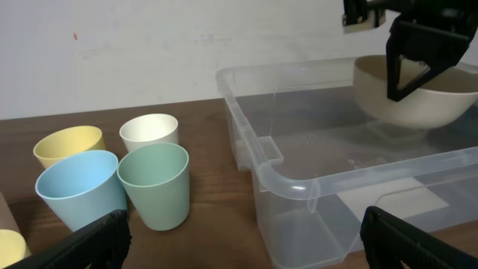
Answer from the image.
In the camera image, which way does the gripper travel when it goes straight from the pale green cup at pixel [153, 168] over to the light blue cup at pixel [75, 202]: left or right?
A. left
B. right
A
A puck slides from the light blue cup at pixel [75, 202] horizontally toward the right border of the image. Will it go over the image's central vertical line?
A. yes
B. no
A
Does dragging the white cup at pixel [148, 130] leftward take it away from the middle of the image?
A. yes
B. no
A
